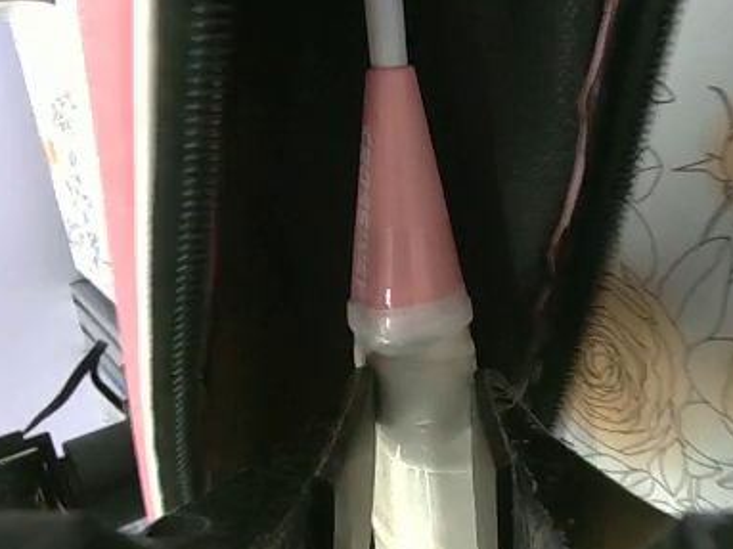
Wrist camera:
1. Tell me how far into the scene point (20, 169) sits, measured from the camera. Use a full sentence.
In this image, the depth of point (20, 169) is roughly 69.8 centimetres.
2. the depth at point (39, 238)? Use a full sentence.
The range from the camera to point (39, 238) is 71.9 centimetres.
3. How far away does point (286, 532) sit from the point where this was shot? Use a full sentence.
In this image, the depth of point (286, 532) is roughly 7.1 centimetres.
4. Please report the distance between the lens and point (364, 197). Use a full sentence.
Point (364, 197) appears at a camera distance of 12.6 centimetres.
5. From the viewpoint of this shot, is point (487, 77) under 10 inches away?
yes
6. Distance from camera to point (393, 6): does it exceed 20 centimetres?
no
